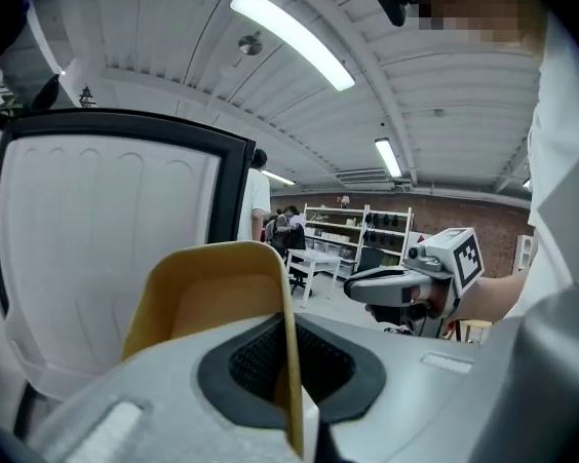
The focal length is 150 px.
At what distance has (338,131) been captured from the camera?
246.1 cm

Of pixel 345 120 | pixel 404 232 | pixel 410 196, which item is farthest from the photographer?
pixel 410 196

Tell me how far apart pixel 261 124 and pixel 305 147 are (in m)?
1.13

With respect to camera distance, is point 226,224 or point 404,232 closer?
point 226,224

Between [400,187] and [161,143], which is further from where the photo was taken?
[400,187]

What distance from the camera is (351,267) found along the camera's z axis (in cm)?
361.2

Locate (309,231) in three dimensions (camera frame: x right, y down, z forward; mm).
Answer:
(613, -3, 4722)

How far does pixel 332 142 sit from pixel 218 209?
10.869ft

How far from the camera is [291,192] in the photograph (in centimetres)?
507.3

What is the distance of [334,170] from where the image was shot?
3.96m

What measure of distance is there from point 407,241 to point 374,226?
839 millimetres

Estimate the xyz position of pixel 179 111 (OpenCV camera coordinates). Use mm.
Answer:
(-1981, -2226, 2061)

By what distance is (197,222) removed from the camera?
170 mm

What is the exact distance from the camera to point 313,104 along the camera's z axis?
1902 mm

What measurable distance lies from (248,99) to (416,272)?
2.80m

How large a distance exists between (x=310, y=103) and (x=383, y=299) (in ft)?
8.53

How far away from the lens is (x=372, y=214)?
11.592 feet

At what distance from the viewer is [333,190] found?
178.35 inches

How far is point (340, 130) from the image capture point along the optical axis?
7.927ft

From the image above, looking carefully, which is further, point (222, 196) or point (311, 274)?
point (311, 274)

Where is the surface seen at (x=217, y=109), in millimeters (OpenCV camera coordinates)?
(-1085, -1886, 1903)

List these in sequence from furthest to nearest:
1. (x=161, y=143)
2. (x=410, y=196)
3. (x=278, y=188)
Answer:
(x=278, y=188), (x=410, y=196), (x=161, y=143)

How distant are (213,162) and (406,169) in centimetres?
378.1
